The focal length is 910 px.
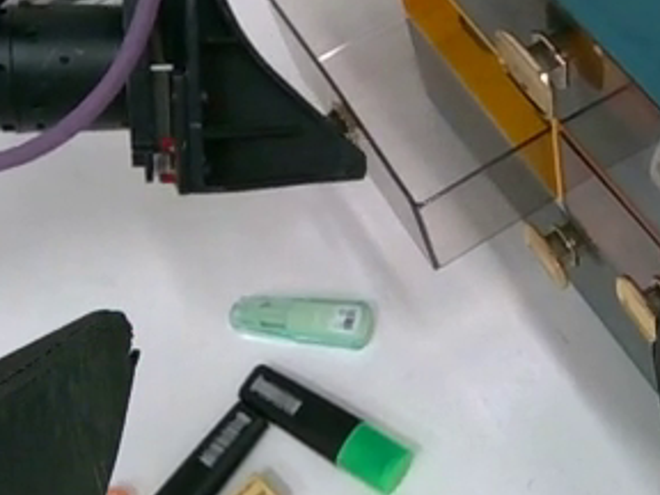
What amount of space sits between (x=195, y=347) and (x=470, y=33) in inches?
9.52

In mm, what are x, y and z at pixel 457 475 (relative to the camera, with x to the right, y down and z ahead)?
(66, 118, 470)

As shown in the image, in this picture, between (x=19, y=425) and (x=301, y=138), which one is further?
(x=301, y=138)

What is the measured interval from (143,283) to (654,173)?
35.6cm

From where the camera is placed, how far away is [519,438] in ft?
1.544

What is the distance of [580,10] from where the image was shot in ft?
0.992

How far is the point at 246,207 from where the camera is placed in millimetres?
587

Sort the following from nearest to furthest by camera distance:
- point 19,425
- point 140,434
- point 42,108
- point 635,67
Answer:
point 19,425
point 635,67
point 42,108
point 140,434

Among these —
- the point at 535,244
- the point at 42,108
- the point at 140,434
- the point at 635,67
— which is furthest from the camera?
the point at 140,434

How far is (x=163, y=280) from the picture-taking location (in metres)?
0.576

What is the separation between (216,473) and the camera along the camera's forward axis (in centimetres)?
49.3

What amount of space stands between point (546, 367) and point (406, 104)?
0.672 feet

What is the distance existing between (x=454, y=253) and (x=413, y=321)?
0.153ft

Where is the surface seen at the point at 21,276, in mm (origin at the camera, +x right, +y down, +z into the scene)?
(-197, 18, 606)

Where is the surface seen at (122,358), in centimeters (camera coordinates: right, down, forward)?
(-3.3, 1.8, 15.0)

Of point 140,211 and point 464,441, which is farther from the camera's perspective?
point 140,211

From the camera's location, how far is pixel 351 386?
0.510 meters

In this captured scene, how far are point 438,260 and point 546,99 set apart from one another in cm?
19.8

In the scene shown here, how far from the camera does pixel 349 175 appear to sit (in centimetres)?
40.4

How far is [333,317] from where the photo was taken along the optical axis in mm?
518

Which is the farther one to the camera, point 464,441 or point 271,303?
point 271,303

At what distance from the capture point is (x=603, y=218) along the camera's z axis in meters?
0.386

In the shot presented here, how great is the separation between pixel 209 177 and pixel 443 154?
0.746ft
